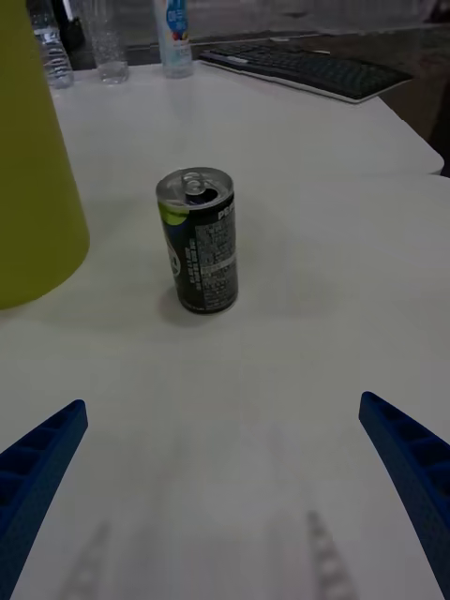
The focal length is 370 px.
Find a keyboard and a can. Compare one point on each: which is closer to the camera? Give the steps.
Keyboard: at (301, 70), depth ≈ 67.6 cm
Can: at (198, 241), depth ≈ 24.7 cm
Compare the depths: 24.7 < 67.6
Closer: can
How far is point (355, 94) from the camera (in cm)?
59.0
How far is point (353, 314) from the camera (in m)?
0.292
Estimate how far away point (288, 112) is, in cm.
58.8
